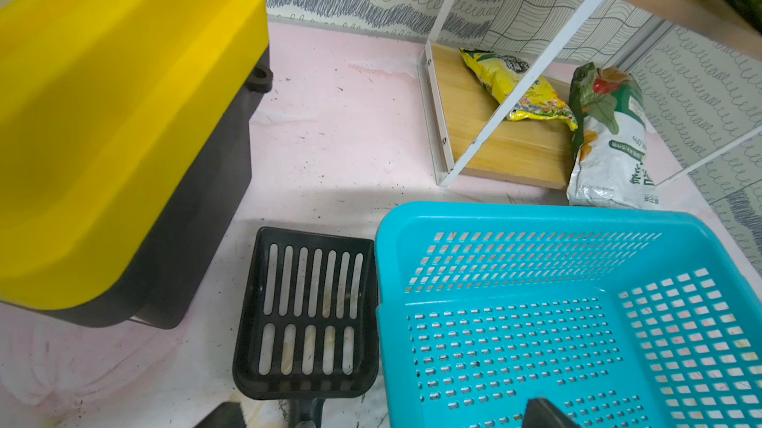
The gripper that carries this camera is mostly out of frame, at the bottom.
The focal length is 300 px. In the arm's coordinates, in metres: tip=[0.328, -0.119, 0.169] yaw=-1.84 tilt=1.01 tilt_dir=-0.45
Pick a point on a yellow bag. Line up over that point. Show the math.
Yellow bag: pixel (500, 70)
Going straight down, the gripper lands at: (330, 424)
Offset right in the picture ≈ 0.169 m
Offset up in the picture ≈ 0.355 m
Picture right, in the arm's axes = (cos(yaw), sin(yaw)) = (cos(-1.84), sin(-1.84)) = (-0.266, -0.964)
Picture up, in the arm's axes = (-sin(yaw), cos(yaw)) = (0.964, -0.266)
Move = offset right × picture right + offset up × picture up = 0.169 × (-0.266, -0.964) + 0.355 × (0.964, -0.266) = (0.297, -0.257) m
Goal = tip + move = (0.328, -0.119) + (0.297, -0.257) = (0.625, -0.376) m
Distance to move = √(0.297² + (-0.257)²) = 0.393 m
Lined up to begin with (within 0.02 m)? 0.393 ≥ 0.02, so no
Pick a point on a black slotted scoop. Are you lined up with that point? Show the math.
Black slotted scoop: pixel (305, 358)
Going straight down, the gripper lands at: (330, 424)
Offset right in the picture ≈ -0.023 m
Offset up in the picture ≈ 0.042 m
Picture right, in the arm's axes = (cos(yaw), sin(yaw)) = (cos(-1.84), sin(-1.84)) = (-0.266, -0.964)
Picture up, in the arm's axes = (-sin(yaw), cos(yaw)) = (0.964, -0.266)
Move = offset right × picture right + offset up × picture up = -0.023 × (-0.266, -0.964) + 0.042 × (0.964, -0.266) = (0.047, 0.011) m
Goal = tip + move = (0.328, -0.119) + (0.047, 0.011) = (0.375, -0.108) m
Distance to move = √(0.047² + 0.011²) = 0.048 m
Lined up (within 0.02 m)? 0.048 ≥ 0.02, so no
